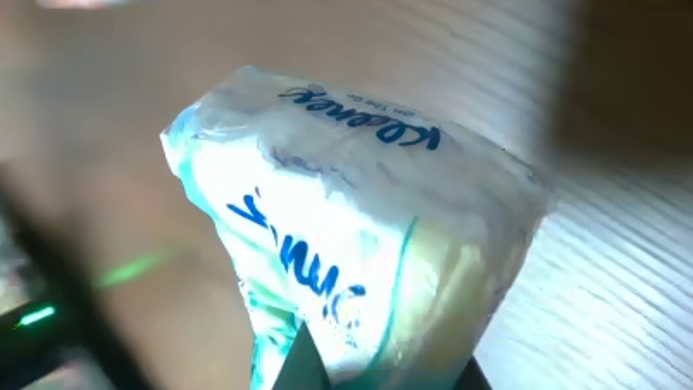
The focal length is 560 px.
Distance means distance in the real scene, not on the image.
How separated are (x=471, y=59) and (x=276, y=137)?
0.243 ft

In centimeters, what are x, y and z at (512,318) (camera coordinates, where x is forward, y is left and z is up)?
(16.3, -4.8, -3.5)

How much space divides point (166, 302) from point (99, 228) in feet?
0.29

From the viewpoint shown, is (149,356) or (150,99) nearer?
(150,99)

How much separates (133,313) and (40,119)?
16.1 cm

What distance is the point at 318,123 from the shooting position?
0.286 ft

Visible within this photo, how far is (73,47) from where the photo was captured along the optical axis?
12.94 inches

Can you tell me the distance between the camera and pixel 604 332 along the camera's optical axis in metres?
0.14

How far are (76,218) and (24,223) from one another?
15.3 cm

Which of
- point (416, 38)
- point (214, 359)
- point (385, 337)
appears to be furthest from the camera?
point (214, 359)

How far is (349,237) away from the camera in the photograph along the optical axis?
0.234ft

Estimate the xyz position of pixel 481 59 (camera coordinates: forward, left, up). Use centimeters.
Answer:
(13.9, -3.4, 3.4)

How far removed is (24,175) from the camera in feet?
1.68

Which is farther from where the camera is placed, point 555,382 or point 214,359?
point 214,359

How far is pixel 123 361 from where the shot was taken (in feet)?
1.53

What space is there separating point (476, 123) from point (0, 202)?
580 mm

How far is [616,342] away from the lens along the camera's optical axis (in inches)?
5.58

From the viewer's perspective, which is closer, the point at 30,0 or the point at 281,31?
the point at 281,31

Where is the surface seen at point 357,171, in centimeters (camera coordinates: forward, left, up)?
(7.7, -0.2, 0.3)

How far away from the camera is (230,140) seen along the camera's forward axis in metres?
0.09

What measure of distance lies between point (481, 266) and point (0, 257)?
607 millimetres

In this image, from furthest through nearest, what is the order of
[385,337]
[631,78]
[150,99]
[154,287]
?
[154,287]
[150,99]
[631,78]
[385,337]

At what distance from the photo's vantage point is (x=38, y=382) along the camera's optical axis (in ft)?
1.51
